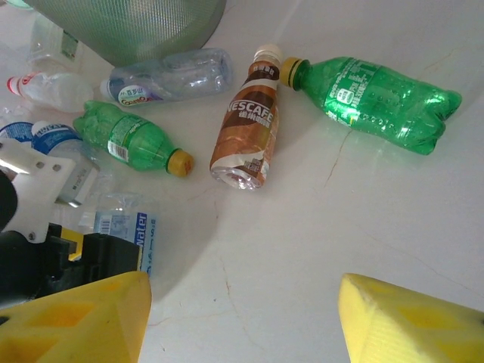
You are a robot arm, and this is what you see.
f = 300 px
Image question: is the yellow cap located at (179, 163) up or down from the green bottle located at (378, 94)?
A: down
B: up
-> A
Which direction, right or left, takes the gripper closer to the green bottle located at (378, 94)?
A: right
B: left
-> A
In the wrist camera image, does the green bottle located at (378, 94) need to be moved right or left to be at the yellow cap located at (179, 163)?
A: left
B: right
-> A
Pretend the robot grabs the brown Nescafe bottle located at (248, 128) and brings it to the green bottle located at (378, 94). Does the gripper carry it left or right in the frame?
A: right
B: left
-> A
